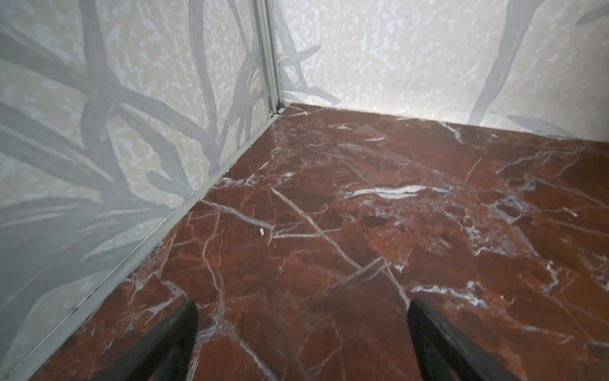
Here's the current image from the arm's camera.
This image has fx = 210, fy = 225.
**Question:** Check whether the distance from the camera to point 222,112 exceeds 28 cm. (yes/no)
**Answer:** Yes

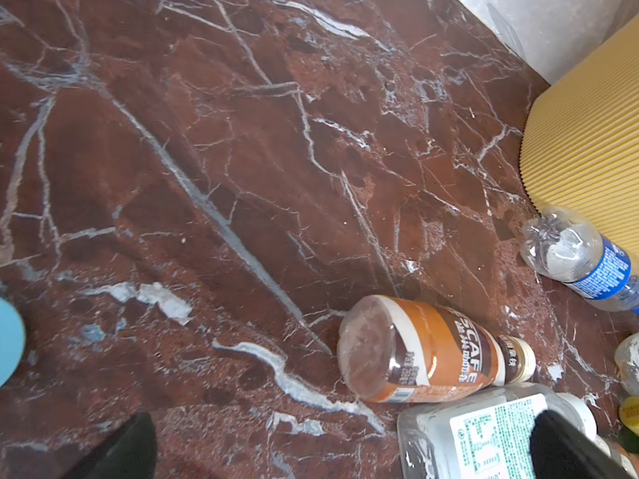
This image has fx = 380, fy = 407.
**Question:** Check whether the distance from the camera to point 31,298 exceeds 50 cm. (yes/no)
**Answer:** No

